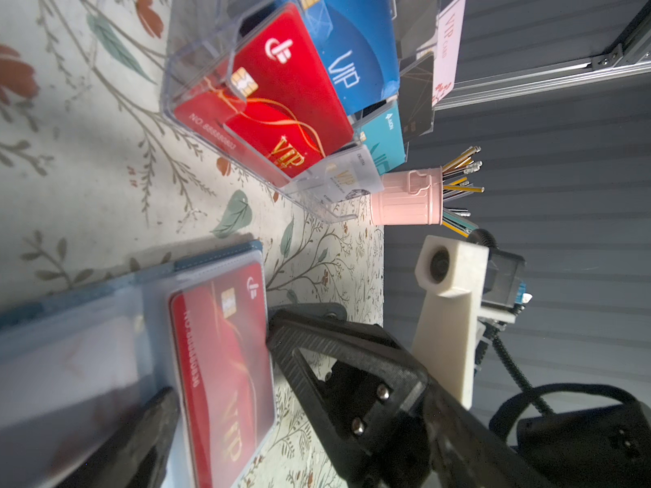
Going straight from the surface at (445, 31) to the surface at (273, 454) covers 0.285 m.
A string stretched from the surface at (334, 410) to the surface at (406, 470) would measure 0.042 m.
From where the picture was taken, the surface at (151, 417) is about 0.074 m away.
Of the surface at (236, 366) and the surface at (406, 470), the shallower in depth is the surface at (236, 366).
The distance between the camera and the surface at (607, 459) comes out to 0.145 m.
